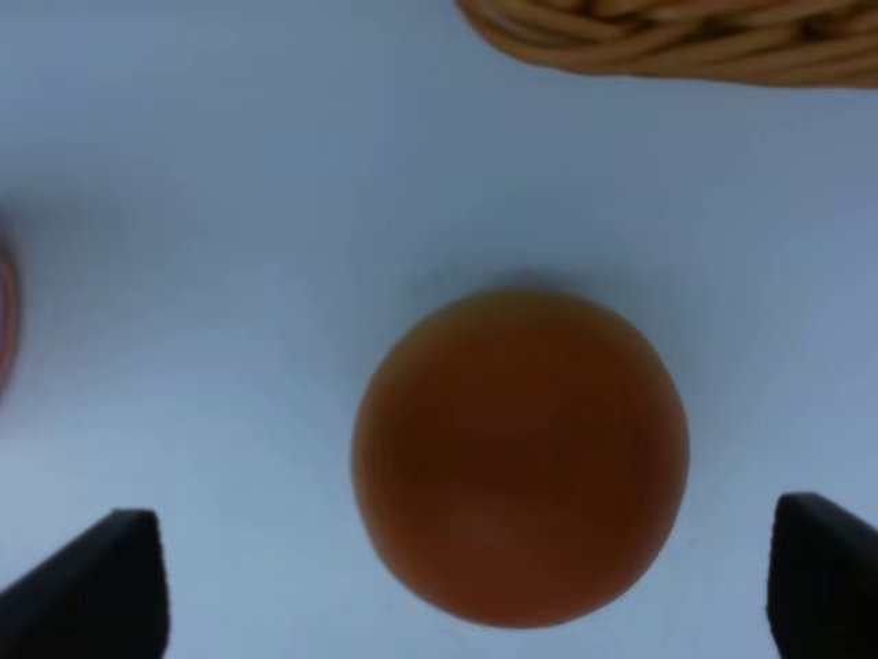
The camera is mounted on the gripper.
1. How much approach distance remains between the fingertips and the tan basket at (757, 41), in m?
Approx. 0.065 m.
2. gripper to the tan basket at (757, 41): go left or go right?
Should be right.
